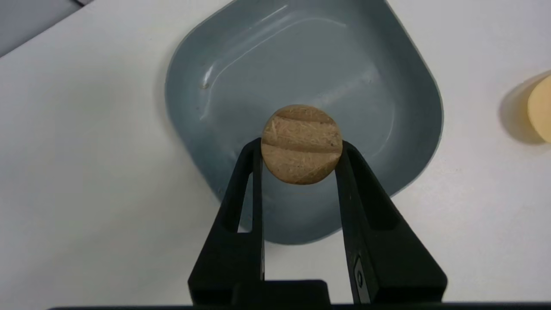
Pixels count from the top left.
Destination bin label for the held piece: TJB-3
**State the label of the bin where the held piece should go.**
The held piece should go to the bin labelled TJB-3.

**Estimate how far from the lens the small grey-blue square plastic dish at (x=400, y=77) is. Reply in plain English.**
The distance between the lens and the small grey-blue square plastic dish at (x=400, y=77) is 171mm.

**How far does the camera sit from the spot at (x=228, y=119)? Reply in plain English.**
The distance from the camera to the spot at (x=228, y=119) comes out to 179mm.

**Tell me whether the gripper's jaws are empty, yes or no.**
No, they're holding something.

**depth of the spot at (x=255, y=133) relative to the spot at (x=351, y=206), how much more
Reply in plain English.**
The depth gap between the spot at (x=351, y=206) and the farther spot at (x=255, y=133) is 88mm.

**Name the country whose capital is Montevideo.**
Uruguay

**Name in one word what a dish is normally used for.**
Serving

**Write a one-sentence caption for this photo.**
A black gripper holds a round, brown, cork-like piece above a grey-blue dish on a white surface.

